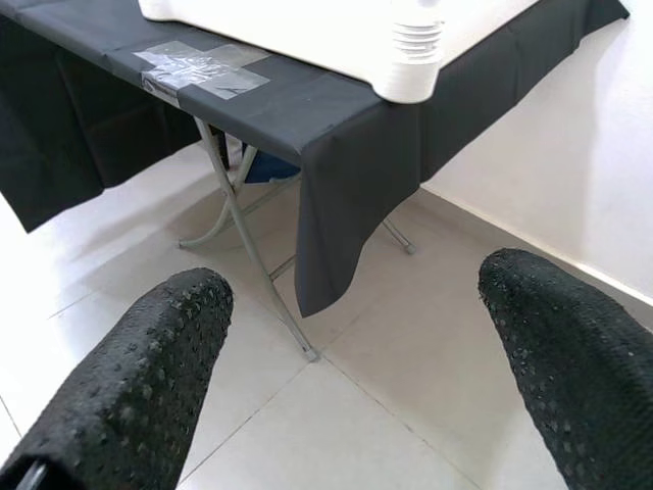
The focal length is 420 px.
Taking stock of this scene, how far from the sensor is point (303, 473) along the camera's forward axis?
0.80 meters

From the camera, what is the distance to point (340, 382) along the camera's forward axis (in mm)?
928

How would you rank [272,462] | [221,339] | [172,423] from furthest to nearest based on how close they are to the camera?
[272,462], [221,339], [172,423]

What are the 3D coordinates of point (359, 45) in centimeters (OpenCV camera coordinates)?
(2.6, -17.9, 37.3)

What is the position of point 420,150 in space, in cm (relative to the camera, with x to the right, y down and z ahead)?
(9.2, -9.5, 42.1)

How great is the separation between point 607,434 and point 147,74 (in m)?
0.46

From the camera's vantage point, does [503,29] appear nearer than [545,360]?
No

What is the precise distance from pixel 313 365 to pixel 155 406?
3.033ft

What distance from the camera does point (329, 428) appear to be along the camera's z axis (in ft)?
2.82

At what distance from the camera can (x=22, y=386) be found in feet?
2.98

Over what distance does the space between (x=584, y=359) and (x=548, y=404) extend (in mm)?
13

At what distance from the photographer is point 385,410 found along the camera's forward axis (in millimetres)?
888

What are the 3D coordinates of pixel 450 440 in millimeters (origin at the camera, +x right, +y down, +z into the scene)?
(246, 401, 850)

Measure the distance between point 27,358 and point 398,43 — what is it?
41.64 inches

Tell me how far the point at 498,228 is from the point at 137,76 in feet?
3.53

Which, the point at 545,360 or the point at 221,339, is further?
the point at 221,339

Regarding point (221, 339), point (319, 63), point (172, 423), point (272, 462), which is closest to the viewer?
point (172, 423)

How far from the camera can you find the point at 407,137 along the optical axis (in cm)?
39.2

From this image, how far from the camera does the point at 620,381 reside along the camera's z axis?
6.2 centimetres

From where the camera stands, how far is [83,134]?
983 mm

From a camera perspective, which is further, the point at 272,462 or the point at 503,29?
the point at 272,462

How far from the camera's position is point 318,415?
877 millimetres

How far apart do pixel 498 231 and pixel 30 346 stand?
4.153 ft
